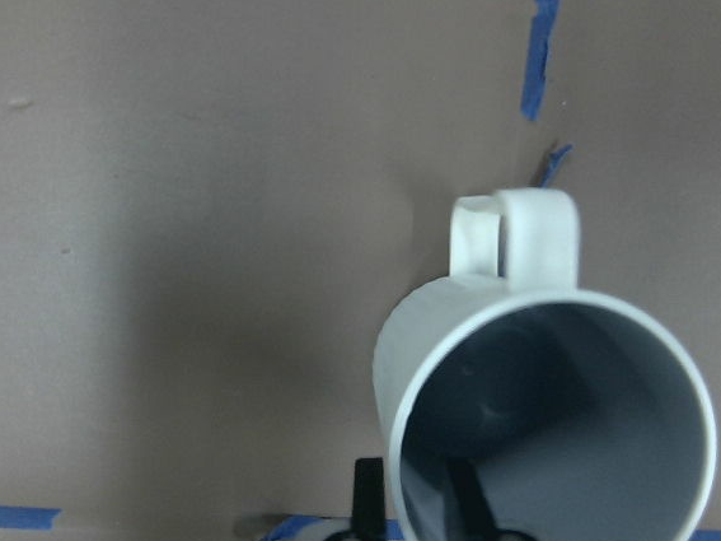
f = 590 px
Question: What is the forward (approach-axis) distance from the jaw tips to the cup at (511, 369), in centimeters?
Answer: 6.5

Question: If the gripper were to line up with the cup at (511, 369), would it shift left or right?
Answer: right

